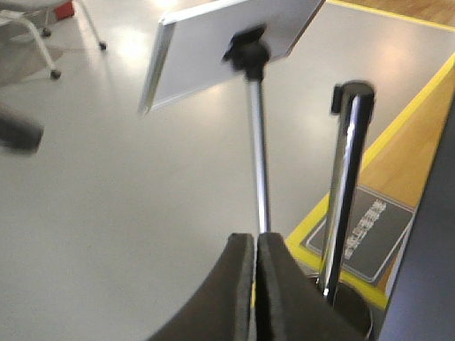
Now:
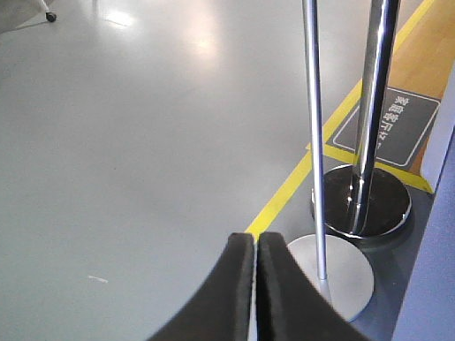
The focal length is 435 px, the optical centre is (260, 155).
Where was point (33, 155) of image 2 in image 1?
[13, 228]
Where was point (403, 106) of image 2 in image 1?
[378, 213]
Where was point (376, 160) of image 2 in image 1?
[345, 271]
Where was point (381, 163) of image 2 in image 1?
[349, 276]
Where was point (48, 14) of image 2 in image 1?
[52, 71]
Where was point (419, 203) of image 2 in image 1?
[380, 330]
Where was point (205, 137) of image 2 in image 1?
[182, 227]
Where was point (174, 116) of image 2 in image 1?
[156, 199]
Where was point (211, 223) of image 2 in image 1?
hidden
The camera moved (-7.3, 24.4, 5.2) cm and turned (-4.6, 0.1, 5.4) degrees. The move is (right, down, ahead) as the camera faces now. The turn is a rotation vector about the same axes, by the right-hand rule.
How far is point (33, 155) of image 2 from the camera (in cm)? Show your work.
Match in image 1: (13, 228)
Lens distortion: small
With the camera's turn undone = (13, 228) rotated by (4.6, -0.1, -5.4) degrees = (21, 215)
Parallax in y = 215 - 155 = 60 px
Pixels from centre = 215 - 155 = 60 px
Depth = (focal length * move down - pixels from centre * move ahead) / parallax = (435 * 24.4 - 60 * 5.2) / 60 = (10614 - 312) / 60 = 10302 / 60 = 171.7 cm
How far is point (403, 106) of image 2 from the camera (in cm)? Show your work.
Match in image 1: (378, 213)
Lens distortion: small
With the camera's turn undone = (378, 213) rotated by (4.6, -0.1, -5.4) degrees = (380, 167)
Parallax in y = 167 - 106 = 61 px
Pixels from centre = 167 - 155 = 12 px
Depth = (focal length * move down - pixels from centre * move ahead) / parallax = (435 * 24.4 - 12 * 5.2) / 61 = (10614 - 62.4) / 61 = 10551.6 / 61 = 173.0 cm
